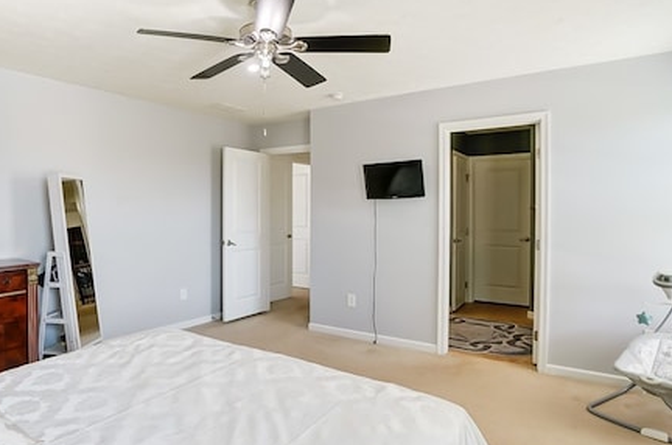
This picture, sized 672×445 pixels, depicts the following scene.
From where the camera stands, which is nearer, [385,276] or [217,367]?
[217,367]

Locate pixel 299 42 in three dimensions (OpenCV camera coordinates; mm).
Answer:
(-193, -897, 2182)

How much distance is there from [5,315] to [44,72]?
6.36 feet

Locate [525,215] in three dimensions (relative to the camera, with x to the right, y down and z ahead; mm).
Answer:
(2568, -97, 6386)

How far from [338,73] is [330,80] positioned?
0.18 m

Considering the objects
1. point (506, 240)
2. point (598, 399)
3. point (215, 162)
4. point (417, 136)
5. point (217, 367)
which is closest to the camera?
point (217, 367)

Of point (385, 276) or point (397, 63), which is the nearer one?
point (397, 63)

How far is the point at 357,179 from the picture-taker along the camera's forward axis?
4636 millimetres

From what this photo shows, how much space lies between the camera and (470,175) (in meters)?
6.65

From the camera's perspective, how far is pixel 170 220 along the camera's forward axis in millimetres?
4624

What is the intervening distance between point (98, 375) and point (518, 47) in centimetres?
325

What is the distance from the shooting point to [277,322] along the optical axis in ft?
16.9

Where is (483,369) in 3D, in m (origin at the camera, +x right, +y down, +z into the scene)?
(1.20, 1.23, 3.83)

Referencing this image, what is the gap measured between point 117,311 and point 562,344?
155 inches

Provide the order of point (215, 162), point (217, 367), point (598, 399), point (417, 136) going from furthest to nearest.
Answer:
1. point (215, 162)
2. point (417, 136)
3. point (598, 399)
4. point (217, 367)

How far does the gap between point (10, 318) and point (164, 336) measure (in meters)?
1.42

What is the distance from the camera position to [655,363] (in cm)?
299

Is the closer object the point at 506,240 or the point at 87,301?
the point at 87,301

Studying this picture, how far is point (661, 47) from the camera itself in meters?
3.29

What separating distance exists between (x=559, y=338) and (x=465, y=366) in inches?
30.0

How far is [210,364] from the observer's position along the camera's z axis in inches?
77.9

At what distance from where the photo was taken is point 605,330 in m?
3.62

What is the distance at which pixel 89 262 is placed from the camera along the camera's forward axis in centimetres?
364
